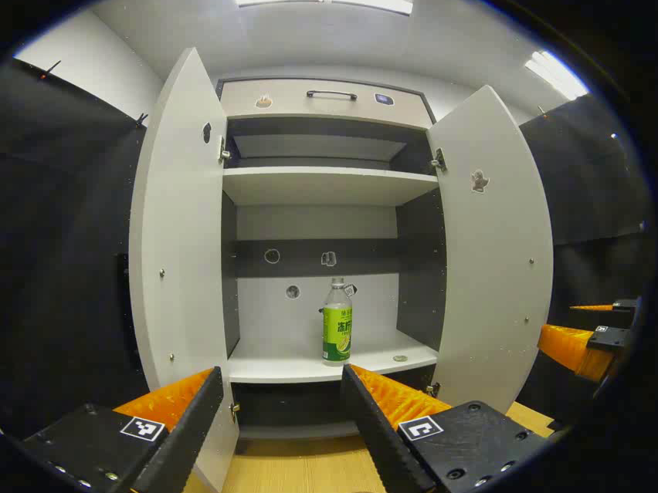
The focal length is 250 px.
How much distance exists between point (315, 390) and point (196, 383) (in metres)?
0.655

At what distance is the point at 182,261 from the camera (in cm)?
23.7

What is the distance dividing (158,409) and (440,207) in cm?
58.7

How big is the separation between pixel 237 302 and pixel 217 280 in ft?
0.943

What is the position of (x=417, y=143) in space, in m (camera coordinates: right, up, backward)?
(0.233, 0.294, -0.557)

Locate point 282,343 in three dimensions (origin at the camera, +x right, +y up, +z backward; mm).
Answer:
(-120, -299, -623)

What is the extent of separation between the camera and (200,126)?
10.67 inches

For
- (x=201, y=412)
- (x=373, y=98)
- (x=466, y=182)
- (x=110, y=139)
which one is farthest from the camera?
(x=110, y=139)

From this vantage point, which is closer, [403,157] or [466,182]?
[466,182]

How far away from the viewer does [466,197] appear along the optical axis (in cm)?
42.1

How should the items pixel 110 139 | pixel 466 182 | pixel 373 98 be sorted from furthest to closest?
pixel 110 139 > pixel 373 98 > pixel 466 182

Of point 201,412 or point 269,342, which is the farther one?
point 269,342

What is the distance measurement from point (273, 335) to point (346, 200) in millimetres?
479

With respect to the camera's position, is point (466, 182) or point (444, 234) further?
point (444, 234)

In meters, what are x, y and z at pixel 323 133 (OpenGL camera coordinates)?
(-0.004, 0.301, -0.530)

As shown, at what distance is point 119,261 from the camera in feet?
2.225

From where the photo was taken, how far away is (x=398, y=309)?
0.738 metres

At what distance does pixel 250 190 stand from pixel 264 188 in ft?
0.122

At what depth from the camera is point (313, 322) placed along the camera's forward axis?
2.260ft

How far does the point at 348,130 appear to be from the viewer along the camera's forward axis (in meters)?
0.516

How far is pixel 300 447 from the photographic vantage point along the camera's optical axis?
0.460 metres

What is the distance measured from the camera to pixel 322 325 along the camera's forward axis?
69.4 centimetres

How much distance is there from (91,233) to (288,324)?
2.440 feet
